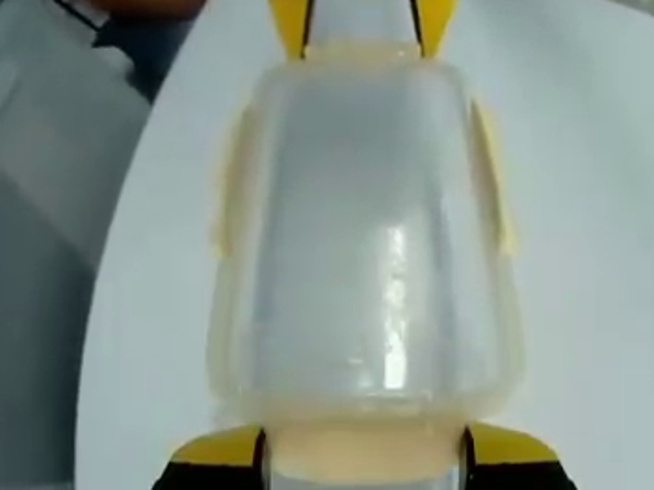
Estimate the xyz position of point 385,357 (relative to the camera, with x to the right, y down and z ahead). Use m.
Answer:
(0.025, 0.049, 0.165)

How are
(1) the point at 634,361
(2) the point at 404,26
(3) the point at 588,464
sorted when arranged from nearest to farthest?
(3) the point at 588,464 < (1) the point at 634,361 < (2) the point at 404,26

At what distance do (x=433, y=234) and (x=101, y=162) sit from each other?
0.261m

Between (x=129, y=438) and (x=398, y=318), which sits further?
(x=129, y=438)

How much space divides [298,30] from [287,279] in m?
0.126

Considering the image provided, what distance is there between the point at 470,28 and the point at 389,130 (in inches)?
8.90

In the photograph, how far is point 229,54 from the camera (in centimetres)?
33.0

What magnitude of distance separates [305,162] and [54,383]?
0.235 m

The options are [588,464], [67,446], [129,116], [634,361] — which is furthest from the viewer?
[129,116]

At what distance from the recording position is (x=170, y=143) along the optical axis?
28.5 centimetres

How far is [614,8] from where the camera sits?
384 mm

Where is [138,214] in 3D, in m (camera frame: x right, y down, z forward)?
(-0.135, -0.021, 0.258)

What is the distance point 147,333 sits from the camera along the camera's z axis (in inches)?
8.69

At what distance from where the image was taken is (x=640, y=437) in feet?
0.547

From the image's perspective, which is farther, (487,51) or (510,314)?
(487,51)

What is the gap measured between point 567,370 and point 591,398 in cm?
2.6

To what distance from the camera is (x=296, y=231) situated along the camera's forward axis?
0.641ft

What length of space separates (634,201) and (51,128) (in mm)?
455

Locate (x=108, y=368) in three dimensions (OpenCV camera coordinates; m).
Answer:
(-0.139, 0.077, 0.212)

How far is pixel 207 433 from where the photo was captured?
7.64 inches

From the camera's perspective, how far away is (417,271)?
0.594 ft

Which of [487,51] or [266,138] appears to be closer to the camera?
[266,138]

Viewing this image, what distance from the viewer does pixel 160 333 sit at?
22.0 centimetres
